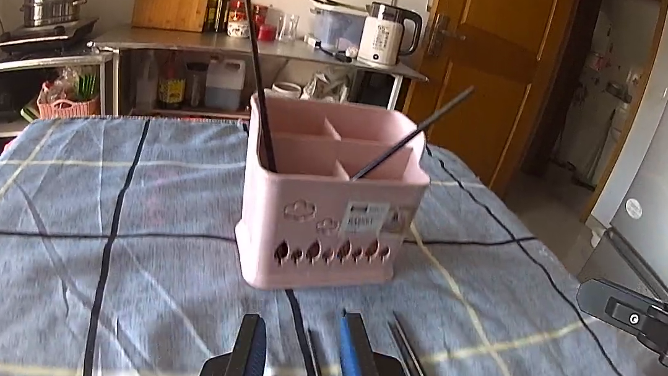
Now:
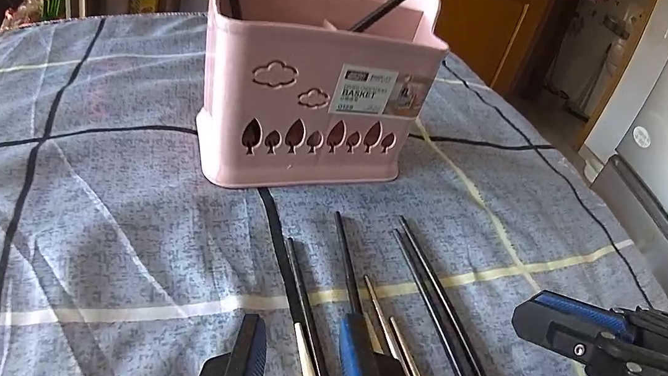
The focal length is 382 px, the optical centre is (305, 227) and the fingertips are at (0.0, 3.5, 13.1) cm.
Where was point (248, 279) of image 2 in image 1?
[279, 357]
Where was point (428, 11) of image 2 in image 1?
[416, 147]
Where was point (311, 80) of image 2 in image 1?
[325, 213]
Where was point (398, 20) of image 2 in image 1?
[393, 158]
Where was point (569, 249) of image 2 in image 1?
[535, 329]
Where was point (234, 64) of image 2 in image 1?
[270, 204]
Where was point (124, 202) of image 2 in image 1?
[186, 297]
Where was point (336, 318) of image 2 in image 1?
out of view
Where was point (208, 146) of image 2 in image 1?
[247, 257]
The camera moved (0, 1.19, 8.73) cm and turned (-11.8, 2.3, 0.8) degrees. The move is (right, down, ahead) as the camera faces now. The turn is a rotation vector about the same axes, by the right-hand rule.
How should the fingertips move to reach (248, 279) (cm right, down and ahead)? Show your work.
In image 1: (279, 357)
Lens distortion: small
With the camera's turn undone = (279, 357) rotated by (11.8, -2.3, -0.8) degrees = (266, 275)
Parallax in x = 266 - 248 = 18 px
Pixels from centre = 266 - 305 = -39 px
Depth = (focal length × move right - pixels from centre × move ahead) / parallax = (382 × 0 - (-39) × 8.73) / 18 = (0 - (-340.47)) / 18 = 340.47 / 18 = 18.9 cm
Right of the camera = (x - centre x) × depth / focal length = (248 - 305) × 18.9 / 382 = -2.8 cm
Down from the camera = (y - centre y) × depth / focal length = (279 - 227) × 18.9 / 382 = 2.6 cm
Offset = (right, down, depth) - fingertips = (-2.8, 2.6, 18.9) - (0.0, 3.5, 13.1) = (-2.8, -0.9, 5.8) cm
Would the fingertips close on that exact spot? no
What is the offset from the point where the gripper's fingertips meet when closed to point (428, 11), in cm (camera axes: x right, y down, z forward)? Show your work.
In image 1: (416, 147)
Lens distortion: too large to triangulate
Depth by eye ≈ 23.0 cm
Right of the camera ≈ 8.7 cm
Down from the camera ≈ -15.3 cm
Offset = (right, down, depth) - fingertips = (8.7, -15.3, 23.0) - (0.0, 3.5, 13.1) = (8.7, -18.8, 9.9) cm
Would the fingertips close on that exact spot? no
